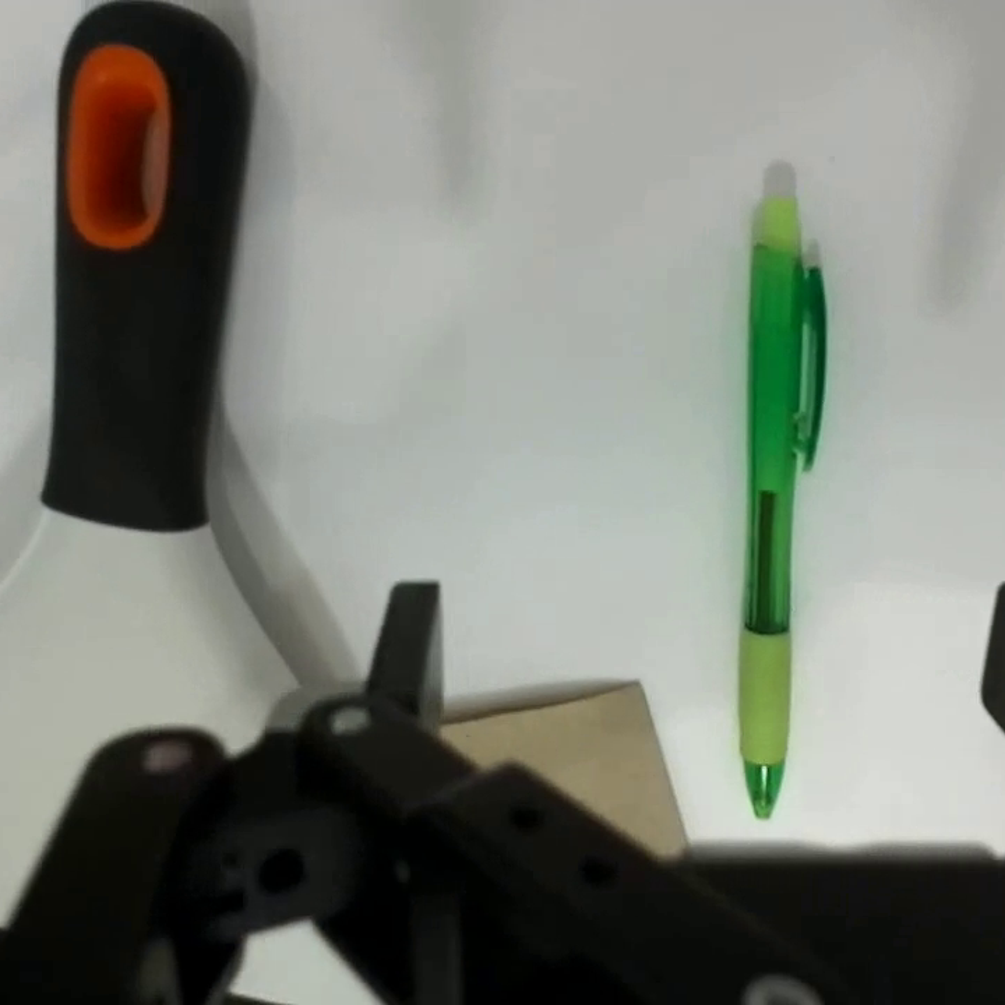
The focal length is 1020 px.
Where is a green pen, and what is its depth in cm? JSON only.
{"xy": [771, 419], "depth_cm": 21.1}
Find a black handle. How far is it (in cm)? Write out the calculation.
Location: (141, 281)
Endpoints: (55, 262), (232, 268)
Size in pixels = √((232 - 55)² + (268 - 262)²) = 177 px
Physical size ≈ 3.7 cm
Depth = focal length · physical size / size in pixels = 1020 · 3.7 / 177 = 21.3 cm
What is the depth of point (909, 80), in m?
0.19
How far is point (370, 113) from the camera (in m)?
0.21
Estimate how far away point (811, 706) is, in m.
0.24
